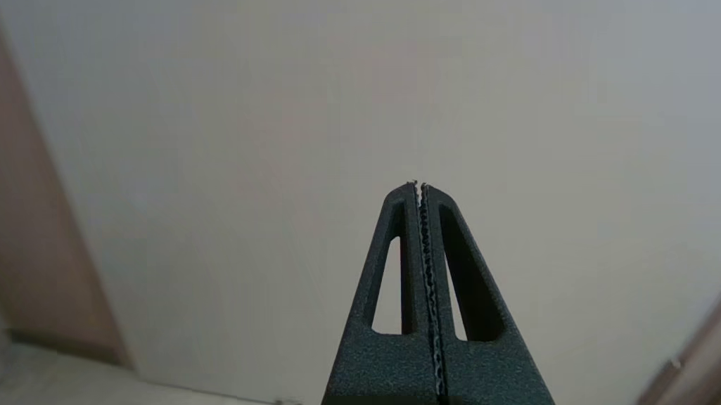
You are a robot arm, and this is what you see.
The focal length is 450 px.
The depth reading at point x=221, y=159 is 56.7 cm.
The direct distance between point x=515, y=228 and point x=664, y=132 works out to 18.6 cm.
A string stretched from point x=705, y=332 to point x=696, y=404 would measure 15.9 cm.
